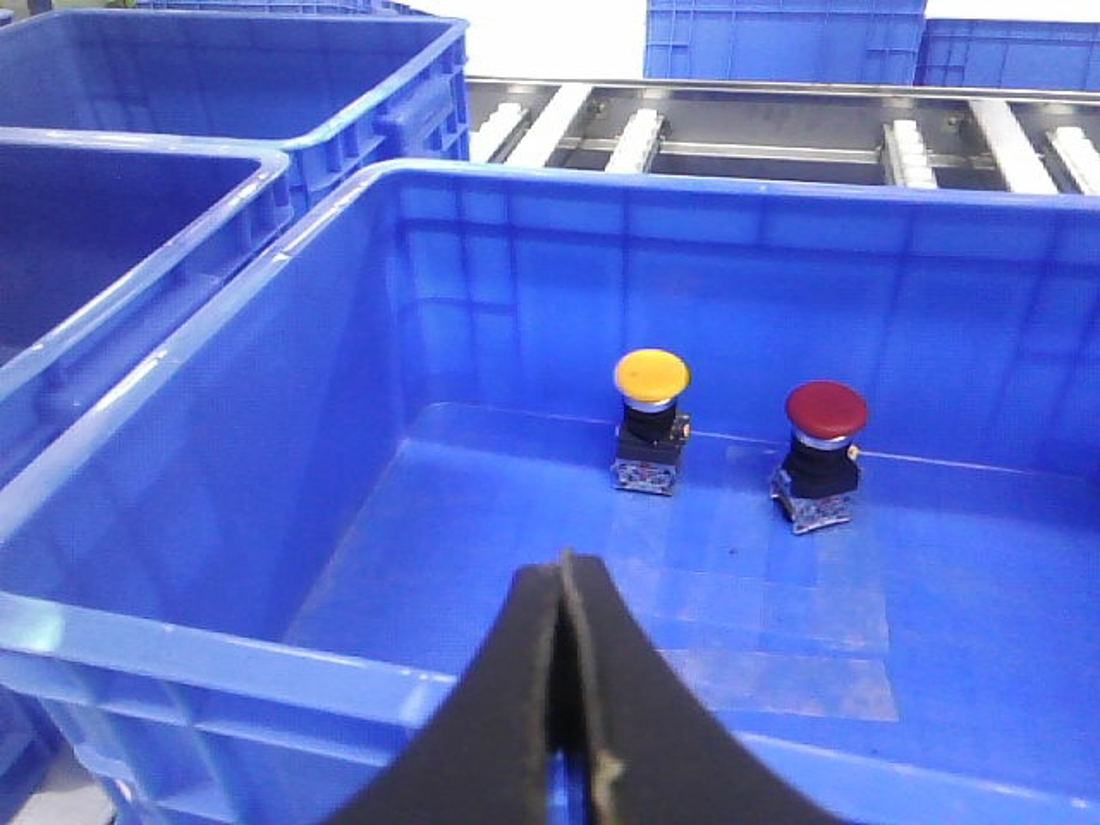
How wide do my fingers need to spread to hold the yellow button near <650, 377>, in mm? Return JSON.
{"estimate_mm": 36}
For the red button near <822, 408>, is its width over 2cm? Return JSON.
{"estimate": true}
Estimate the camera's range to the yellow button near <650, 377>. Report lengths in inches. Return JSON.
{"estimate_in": 16.5}
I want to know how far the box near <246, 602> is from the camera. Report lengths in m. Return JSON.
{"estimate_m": 0.357}
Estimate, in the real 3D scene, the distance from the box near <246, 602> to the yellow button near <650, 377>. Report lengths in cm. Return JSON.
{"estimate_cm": 21.2}
